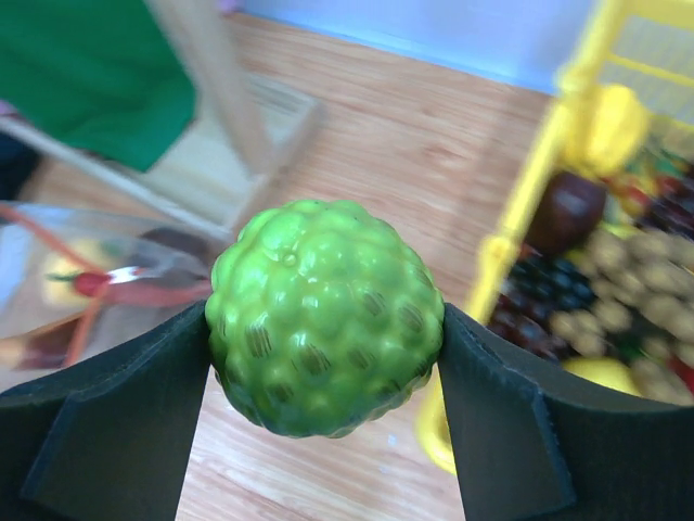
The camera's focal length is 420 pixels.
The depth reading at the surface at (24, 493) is 6 cm.
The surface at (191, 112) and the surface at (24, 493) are 65 cm apart.
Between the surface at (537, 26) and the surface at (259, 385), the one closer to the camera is the surface at (259, 385).
